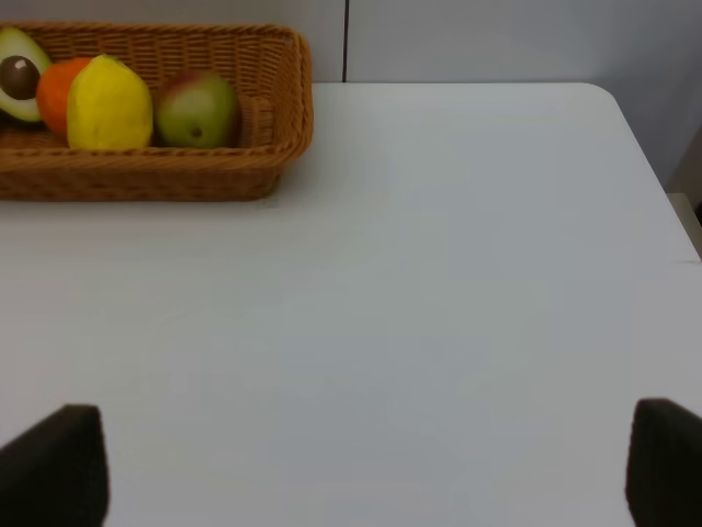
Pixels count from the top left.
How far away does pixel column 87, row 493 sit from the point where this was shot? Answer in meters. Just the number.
0.108

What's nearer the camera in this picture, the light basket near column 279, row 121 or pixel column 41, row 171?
pixel column 41, row 171

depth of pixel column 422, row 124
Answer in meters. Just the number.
0.639

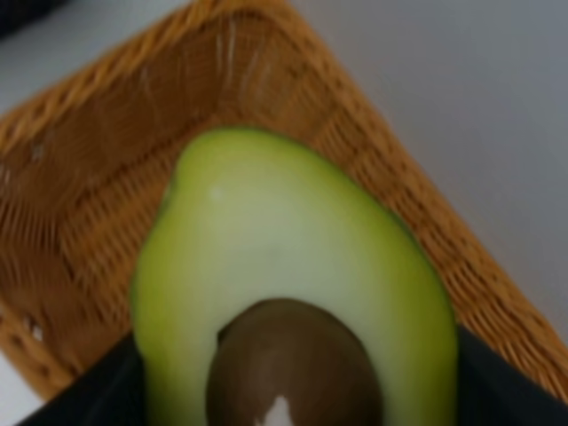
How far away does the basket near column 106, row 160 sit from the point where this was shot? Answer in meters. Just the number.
0.274

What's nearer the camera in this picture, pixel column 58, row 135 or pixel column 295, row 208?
pixel column 295, row 208

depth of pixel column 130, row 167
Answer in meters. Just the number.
0.287

